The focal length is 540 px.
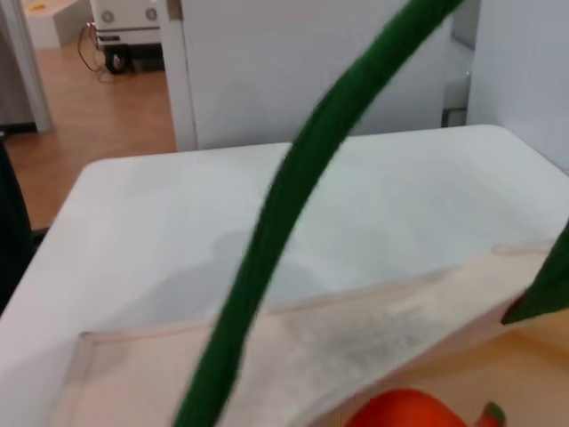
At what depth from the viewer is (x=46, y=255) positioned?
1.753ft

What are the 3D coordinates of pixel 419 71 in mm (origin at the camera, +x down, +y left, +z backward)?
(-202, -182, -764)

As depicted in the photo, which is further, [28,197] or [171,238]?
[28,197]

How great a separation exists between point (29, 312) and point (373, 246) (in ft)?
1.011

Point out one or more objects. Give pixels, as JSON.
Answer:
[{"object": "raised handle", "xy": [293, 197]}, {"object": "orange", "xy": [404, 411]}]

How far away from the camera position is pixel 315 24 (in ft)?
2.360

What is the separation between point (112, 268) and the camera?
1.667 feet

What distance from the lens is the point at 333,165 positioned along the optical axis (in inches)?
26.51

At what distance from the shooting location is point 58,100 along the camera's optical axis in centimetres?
293.7

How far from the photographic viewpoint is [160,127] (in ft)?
8.384

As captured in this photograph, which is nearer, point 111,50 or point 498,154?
point 498,154

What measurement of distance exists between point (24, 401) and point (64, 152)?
86.33 inches

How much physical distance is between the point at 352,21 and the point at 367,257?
1.227 ft

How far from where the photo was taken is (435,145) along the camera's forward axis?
70.8cm

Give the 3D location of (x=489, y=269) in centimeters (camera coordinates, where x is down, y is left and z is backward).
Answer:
(4.7, -17.0, -46.3)

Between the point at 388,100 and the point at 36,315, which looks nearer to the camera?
the point at 36,315

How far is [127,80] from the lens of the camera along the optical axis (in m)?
3.169

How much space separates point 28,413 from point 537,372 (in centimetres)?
34.1
